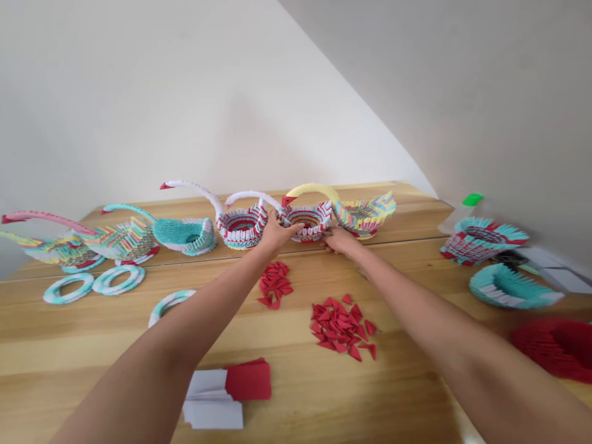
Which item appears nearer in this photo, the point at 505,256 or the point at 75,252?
the point at 75,252

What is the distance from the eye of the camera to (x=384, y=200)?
48.3 cm

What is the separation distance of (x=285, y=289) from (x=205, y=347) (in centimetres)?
18.3

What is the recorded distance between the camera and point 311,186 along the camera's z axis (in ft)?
1.355

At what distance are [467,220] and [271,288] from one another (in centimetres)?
43.2

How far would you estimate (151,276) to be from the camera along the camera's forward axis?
40.2 centimetres

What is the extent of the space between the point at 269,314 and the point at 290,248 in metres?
0.202

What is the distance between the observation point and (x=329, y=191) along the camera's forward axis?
42.8 centimetres

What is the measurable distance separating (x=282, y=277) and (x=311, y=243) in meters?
0.148

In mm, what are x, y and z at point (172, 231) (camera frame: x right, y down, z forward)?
(-301, 30, 440)

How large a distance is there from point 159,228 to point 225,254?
0.170 m

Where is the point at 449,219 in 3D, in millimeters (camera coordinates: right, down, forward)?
(381, -10, 532)

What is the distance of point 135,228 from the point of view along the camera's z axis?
0.389 m

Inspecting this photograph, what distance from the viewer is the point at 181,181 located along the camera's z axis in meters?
0.328

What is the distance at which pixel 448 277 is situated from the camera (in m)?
0.442

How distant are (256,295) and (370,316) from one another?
8.07 inches

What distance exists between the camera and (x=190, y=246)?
0.410m

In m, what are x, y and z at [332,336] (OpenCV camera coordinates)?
(0.055, 0.236, 0.309)

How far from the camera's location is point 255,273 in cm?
30.4
